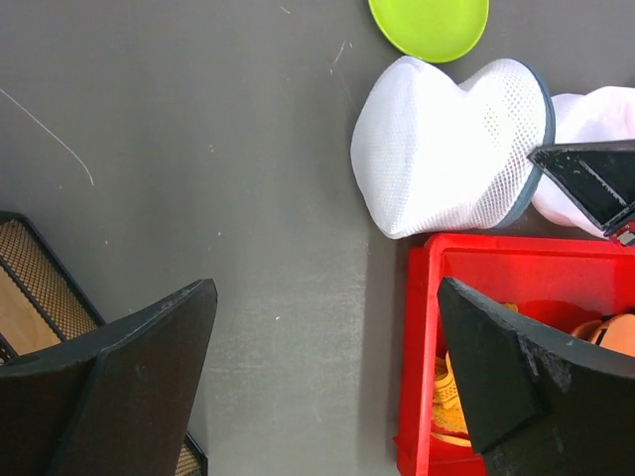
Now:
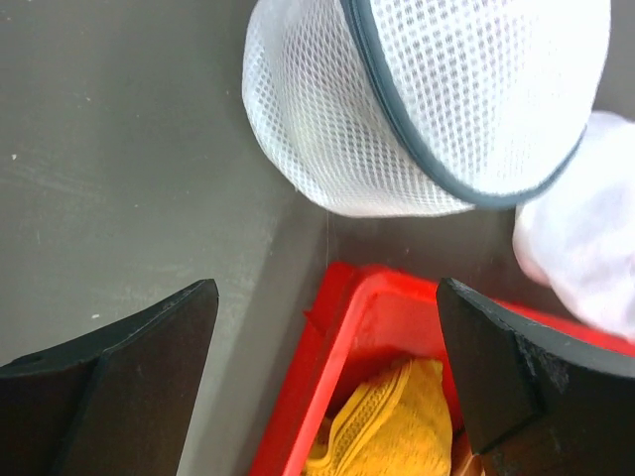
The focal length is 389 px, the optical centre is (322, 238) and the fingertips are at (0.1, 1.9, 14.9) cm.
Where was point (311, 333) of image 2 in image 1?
[411, 299]
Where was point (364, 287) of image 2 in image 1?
[434, 250]
